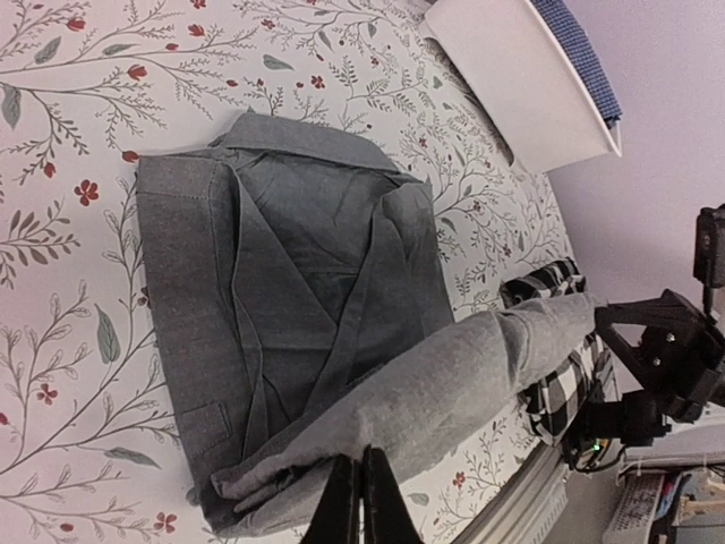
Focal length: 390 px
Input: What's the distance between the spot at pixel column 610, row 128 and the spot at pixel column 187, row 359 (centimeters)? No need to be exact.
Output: 67 centimeters
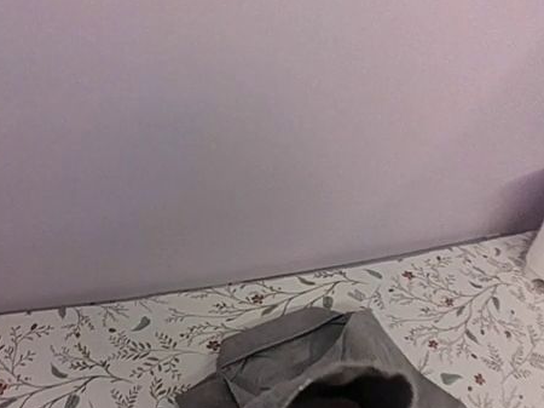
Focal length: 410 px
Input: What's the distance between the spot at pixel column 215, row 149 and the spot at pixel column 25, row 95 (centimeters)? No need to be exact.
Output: 20 centimeters
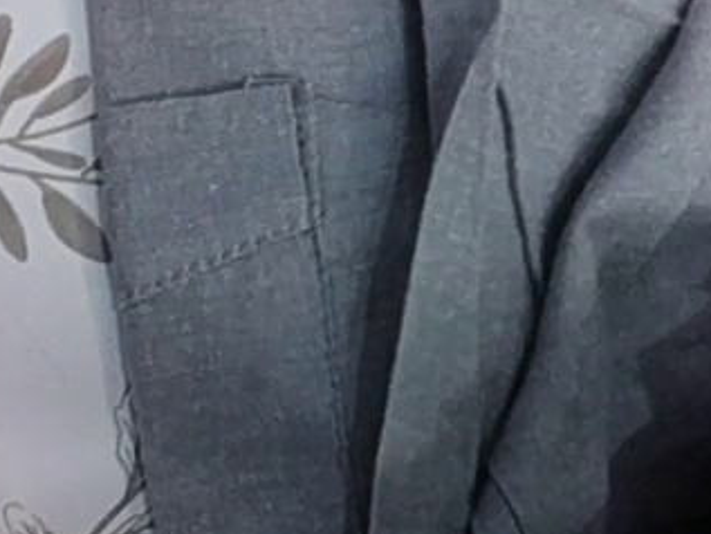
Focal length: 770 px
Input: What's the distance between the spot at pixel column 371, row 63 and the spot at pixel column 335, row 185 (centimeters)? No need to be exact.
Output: 2 centimeters
